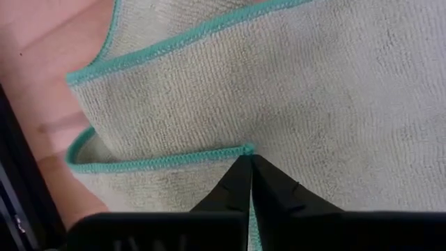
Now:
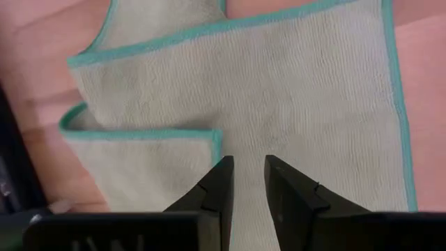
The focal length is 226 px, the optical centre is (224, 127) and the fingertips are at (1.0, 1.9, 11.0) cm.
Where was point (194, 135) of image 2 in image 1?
[218, 155]
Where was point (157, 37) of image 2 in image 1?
[169, 37]
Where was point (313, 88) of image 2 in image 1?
[380, 80]
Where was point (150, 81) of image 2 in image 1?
[165, 92]
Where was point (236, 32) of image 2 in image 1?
[270, 16]
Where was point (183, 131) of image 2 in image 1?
[206, 152]
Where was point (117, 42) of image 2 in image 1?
[124, 49]
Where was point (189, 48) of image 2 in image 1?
[209, 45]
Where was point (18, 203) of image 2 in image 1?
[35, 241]
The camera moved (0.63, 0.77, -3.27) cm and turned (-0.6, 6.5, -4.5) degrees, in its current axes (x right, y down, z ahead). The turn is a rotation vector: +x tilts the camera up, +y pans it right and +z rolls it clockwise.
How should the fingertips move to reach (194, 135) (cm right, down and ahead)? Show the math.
Same point in image 1: (218, 155)
Lens distortion: small
With the camera's turn undone = (218, 155) rotated by (0.6, -6.5, 4.5) degrees = (190, 151)
Shift in y = 151 − 135 = 16 px
Pixels from centre = 151 − 127 = 24 px
Depth = (focal length × move down − pixels from centre × move ahead) ÷ shift = (226 × 0.77 − 24 × (-3.27)) ÷ 16 = (174.02 − (-78.48)) ÷ 16 = 252.5 ÷ 16 = 15.8 cm
Right of the camera = (x − centre x) × depth ÷ focal length = (194 − 224) × 15.8 ÷ 226 = -2.1 cm
Down from the camera = (y − centre y) × depth ÷ focal length = (135 − 127) × 15.8 ÷ 226 = 0.6 cm
From the fingertips = (right, down, depth) − fingertips = (-2.1, 0.6, 15.8) − (1.0, 1.9, 11.0) = (-3.1, -1.3, 4.8) cm
Between the fingers? no
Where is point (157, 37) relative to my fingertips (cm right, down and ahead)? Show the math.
Same point in image 1: (169, 37)
Lens distortion: small
With the camera's turn undone = (169, 37) rotated by (0.6, -6.5, 4.5) degrees = (148, 26)
Shift in y = 26 − 37 = -11 px
Pixels from centre = 26 − 127 = -101 px
Depth = (focal length × move down − pixels from centre × move ahead) ÷ shift = (226 × 0.77 − (-101) × (-3.27)) ÷ (-11) = (174.02 − 330.27) ÷ (-11) = -156.25 ÷ (-11) = 14.2 cm
Right of the camera = (x − centre x) × depth ÷ focal length = (157 − 224) × 14.2 ÷ 226 = -4.2 cm
Down from the camera = (y − centre y) × depth ÷ focal length = (37 − 127) × 14.2 ÷ 226 = -5.7 cm
From the fingertips = (right, down, depth) − fingertips = (-4.2, -5.7, 14.2) − (1.0, 1.9, 11.0) = (-5.2, -7.6, 3.2) cm
Between the fingers? no
